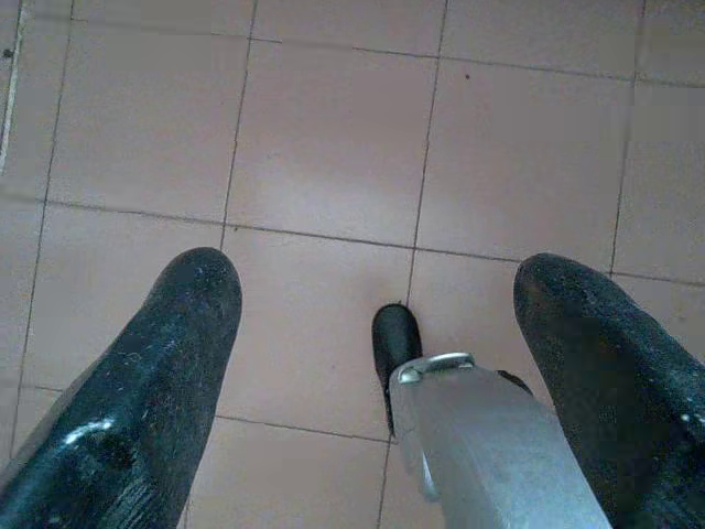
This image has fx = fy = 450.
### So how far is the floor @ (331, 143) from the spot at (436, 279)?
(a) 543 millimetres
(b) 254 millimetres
b

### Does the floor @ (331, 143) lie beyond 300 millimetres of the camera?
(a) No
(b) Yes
b

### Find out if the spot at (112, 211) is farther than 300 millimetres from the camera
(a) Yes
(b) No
a

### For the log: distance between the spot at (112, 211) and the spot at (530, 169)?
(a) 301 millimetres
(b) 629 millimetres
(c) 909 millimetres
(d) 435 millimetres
b

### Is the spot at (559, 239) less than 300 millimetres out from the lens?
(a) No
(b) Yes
a

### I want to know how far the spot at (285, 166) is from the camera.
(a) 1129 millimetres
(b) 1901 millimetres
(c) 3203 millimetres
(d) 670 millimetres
d

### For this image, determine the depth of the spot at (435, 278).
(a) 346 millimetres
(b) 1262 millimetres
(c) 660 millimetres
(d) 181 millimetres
c

